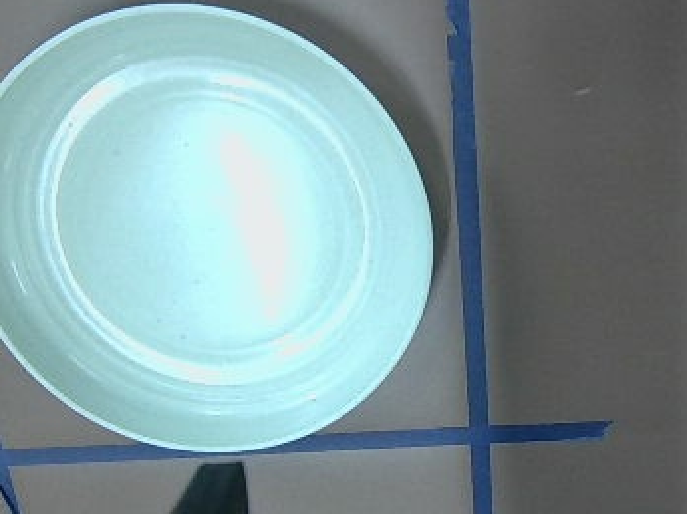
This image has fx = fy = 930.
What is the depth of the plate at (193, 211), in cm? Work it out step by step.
Actual size ~ 19.5 cm
Opposite edges: (195, 6), (195, 449)
Size in the image = 449 - 6 = 443 px
Distance = focal length * actual size / size in the image = 930 * 19.5 / 443 = 40.9 cm
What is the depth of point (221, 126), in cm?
39.0
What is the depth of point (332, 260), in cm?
40.9
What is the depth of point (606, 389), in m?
0.439
